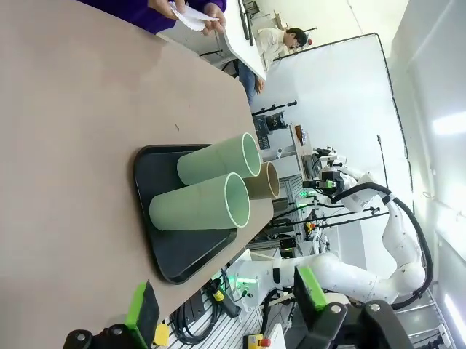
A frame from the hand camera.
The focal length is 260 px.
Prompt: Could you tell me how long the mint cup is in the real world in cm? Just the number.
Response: 16.8

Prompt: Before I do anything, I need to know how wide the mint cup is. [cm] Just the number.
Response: 7.4

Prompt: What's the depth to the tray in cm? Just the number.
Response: 47.3

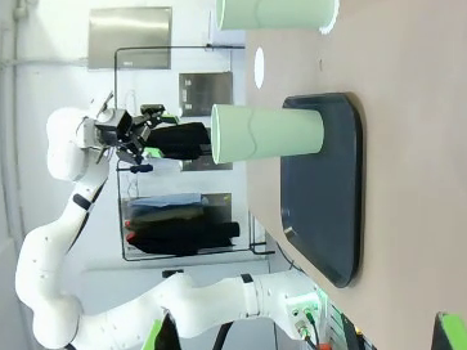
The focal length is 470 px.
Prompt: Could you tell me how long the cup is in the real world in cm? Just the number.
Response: 16.5

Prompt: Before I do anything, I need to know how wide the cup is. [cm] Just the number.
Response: 7.2

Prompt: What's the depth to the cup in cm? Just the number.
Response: 64.9

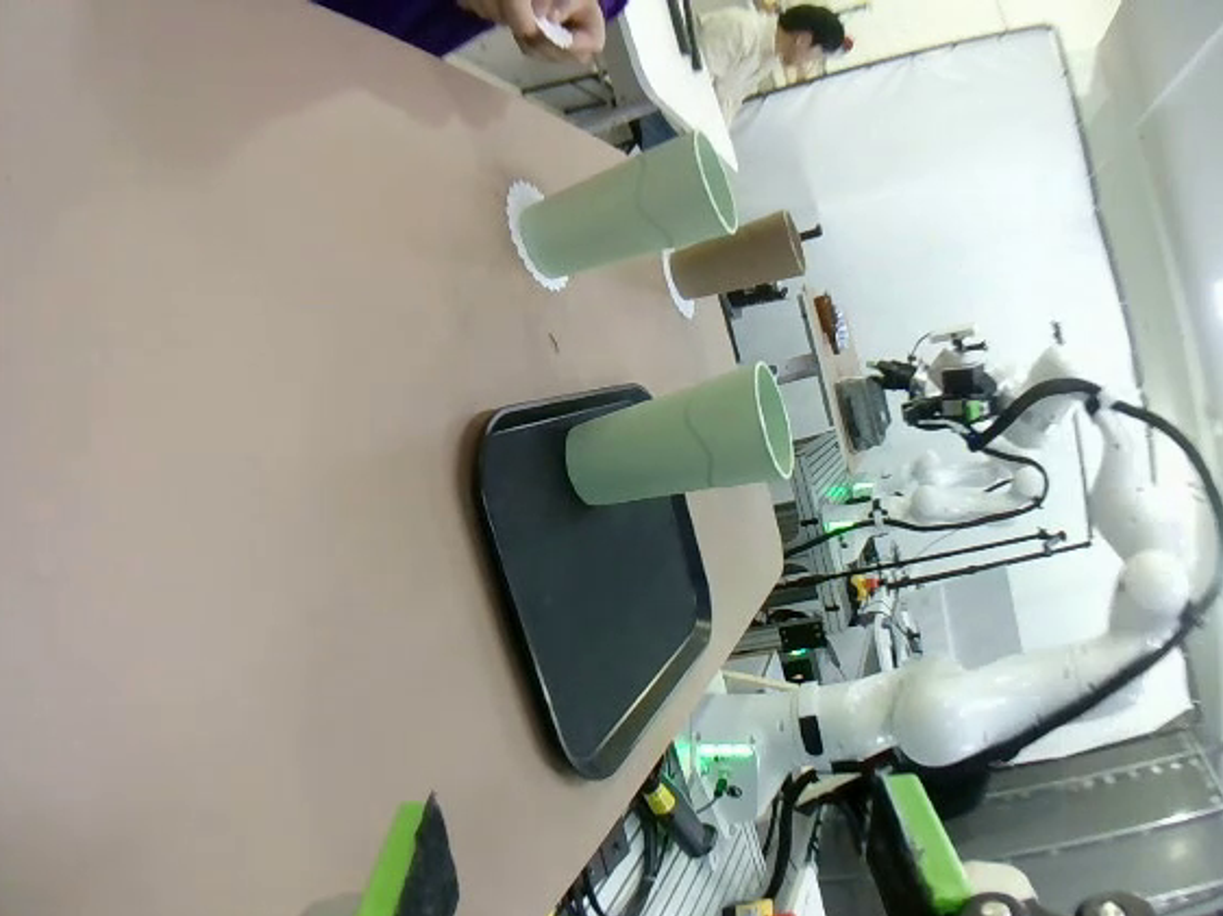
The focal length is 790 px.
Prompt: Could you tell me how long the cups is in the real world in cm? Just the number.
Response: 17.0

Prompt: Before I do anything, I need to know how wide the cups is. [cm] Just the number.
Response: 7.2

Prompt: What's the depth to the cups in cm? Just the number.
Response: 54.6

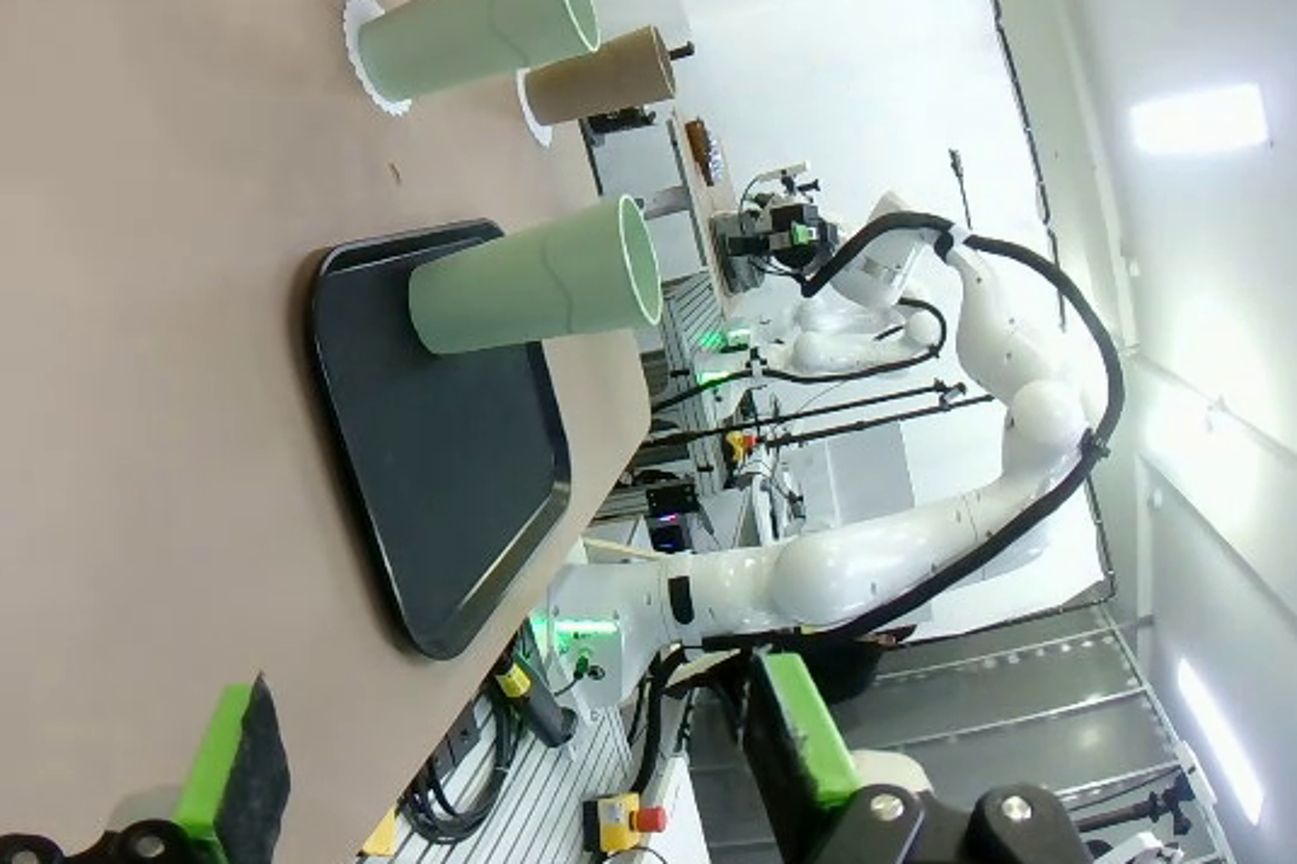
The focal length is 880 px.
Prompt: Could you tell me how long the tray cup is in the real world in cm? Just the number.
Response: 17.0

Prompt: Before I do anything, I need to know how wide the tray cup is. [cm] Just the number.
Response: 7.0

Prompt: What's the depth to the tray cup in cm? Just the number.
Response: 54.6

